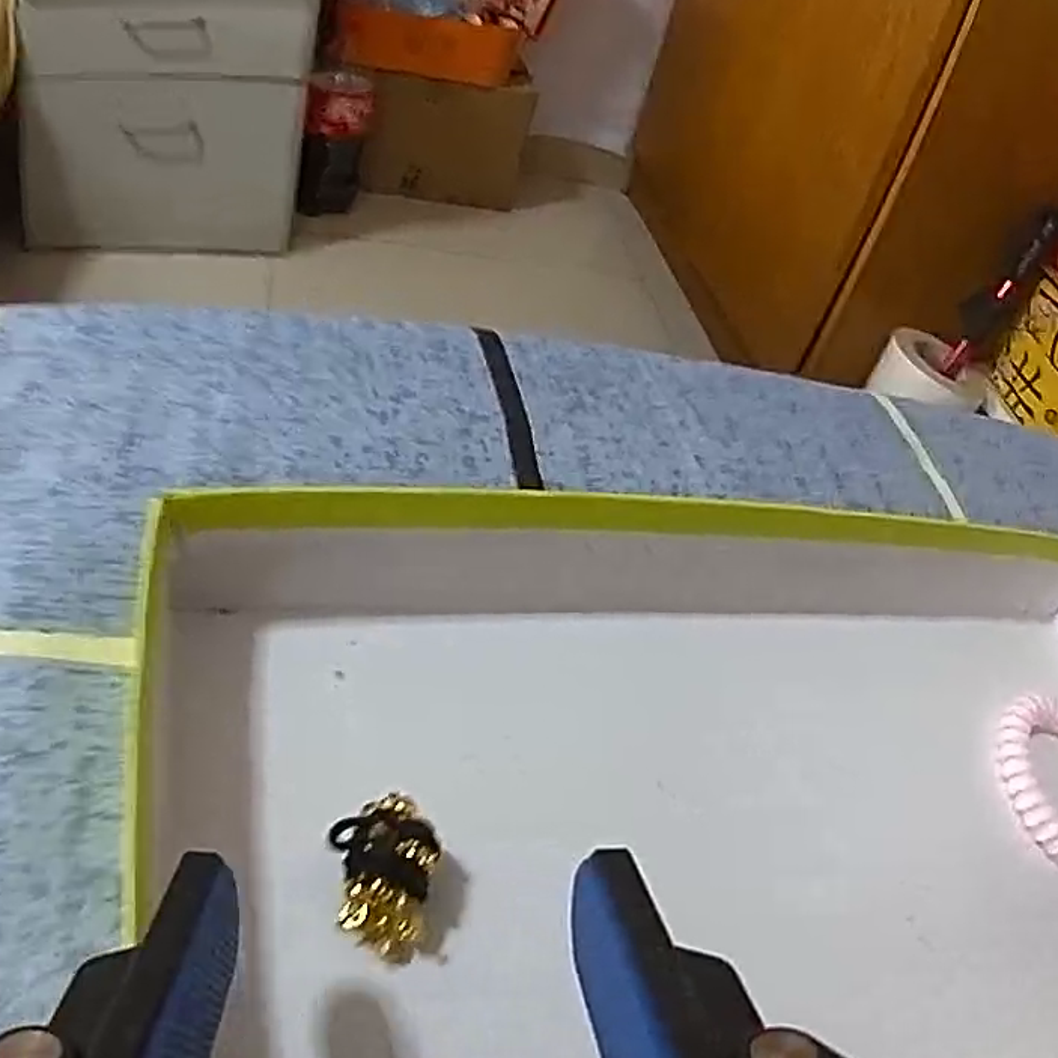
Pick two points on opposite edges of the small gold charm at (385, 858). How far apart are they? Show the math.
Actual span ~ 3.0 cm
Edges: (378, 799), (400, 964)
Span in the image = sqrt((400 - 378)**2 + (964 - 799)**2) = 166 px
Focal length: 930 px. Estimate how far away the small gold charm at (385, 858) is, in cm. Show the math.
Distance from the camera = focal length * actual span / span in the image = 930 * 3.0 / 166 = 16.8 cm
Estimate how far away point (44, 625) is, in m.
0.187
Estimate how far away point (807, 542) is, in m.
0.207
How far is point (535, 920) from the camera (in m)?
0.164
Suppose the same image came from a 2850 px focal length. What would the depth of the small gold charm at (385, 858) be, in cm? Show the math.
Distance from the camera = focal length * actual span / span in the image = 2850 * 3.0 / 166 = 51.5 cm
